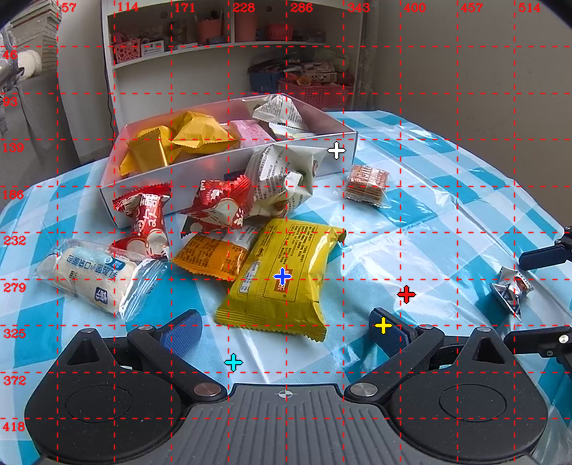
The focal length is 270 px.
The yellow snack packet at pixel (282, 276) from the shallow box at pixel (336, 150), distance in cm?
16.6 cm.
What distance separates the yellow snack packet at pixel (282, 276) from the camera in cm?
15.3 cm.
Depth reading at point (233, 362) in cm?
13.8 cm.
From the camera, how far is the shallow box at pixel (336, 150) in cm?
25.8 cm.
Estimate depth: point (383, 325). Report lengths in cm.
12.1 cm.
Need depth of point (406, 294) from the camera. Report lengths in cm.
16.6 cm.
